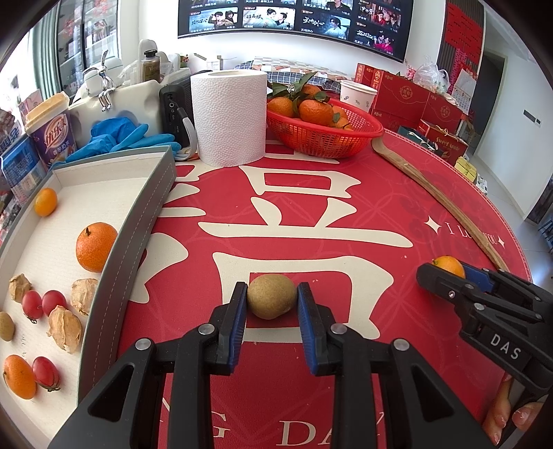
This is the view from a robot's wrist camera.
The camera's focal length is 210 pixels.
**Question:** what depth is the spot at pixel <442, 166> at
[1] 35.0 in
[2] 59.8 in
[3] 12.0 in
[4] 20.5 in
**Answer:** [3]

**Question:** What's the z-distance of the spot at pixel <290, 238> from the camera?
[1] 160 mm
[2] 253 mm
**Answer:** [1]

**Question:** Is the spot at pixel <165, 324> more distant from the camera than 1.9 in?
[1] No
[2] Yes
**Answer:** [2]

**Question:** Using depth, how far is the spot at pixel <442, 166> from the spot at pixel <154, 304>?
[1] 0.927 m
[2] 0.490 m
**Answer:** [2]

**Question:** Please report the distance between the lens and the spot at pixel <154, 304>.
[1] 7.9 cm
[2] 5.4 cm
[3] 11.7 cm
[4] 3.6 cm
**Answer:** [3]

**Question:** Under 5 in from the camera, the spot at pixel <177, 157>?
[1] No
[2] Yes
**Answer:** [1]

